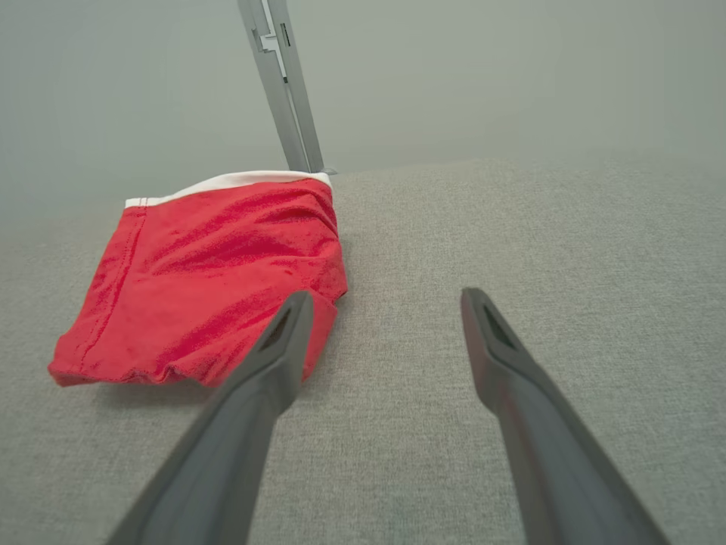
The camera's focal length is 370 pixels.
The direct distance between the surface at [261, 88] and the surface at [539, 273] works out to 62.7 centimetres.
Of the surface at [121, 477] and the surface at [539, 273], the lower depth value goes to the surface at [121, 477].
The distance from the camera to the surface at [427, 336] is 22.6 centimetres.
